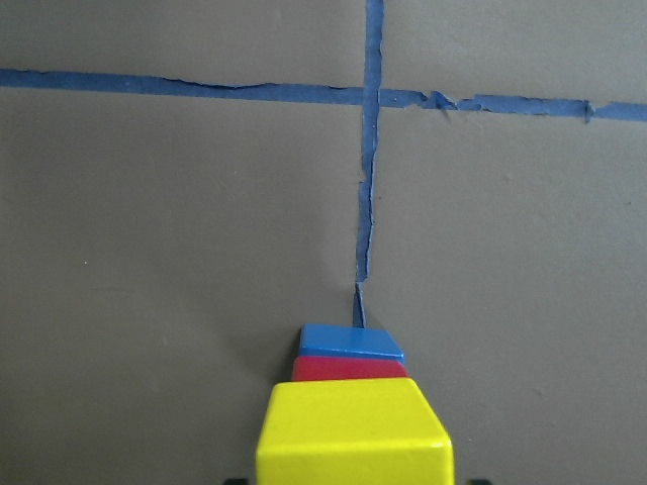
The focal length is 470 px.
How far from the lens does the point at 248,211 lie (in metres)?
0.27

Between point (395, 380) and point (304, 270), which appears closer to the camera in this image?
point (395, 380)

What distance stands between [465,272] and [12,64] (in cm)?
27.9

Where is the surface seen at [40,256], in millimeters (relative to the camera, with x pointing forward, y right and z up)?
(263, -159, -6)

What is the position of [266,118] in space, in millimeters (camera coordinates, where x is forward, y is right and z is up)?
(264, -32, 71)

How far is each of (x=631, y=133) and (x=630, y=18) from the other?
0.217ft

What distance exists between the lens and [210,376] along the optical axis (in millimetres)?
270

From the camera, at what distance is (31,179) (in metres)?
0.26

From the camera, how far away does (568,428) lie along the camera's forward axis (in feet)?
0.92

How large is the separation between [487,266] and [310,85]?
14.5 centimetres

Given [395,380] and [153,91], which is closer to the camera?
[395,380]

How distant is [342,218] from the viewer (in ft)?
0.88

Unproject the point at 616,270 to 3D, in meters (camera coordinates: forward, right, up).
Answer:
(0.277, 0.173, -0.015)

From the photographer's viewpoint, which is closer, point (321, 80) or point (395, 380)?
point (395, 380)

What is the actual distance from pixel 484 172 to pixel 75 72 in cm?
23.6

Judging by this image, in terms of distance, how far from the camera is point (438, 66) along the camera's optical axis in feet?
0.88

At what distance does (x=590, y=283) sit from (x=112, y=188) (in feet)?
0.92

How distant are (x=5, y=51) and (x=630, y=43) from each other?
0.35 meters

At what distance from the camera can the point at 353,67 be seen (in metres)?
0.27

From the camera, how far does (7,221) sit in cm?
26.1

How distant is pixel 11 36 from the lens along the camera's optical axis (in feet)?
0.84
